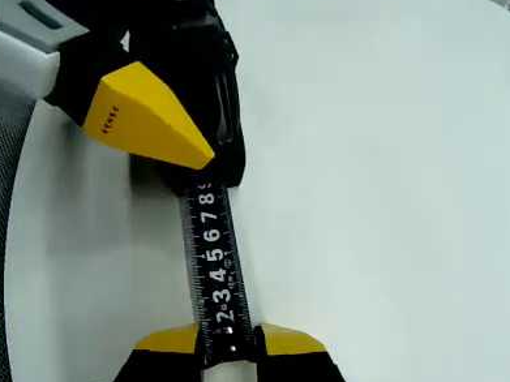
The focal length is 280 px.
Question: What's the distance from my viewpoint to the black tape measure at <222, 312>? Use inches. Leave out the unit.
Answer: 4.5

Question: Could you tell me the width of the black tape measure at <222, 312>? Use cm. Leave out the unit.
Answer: 2.3

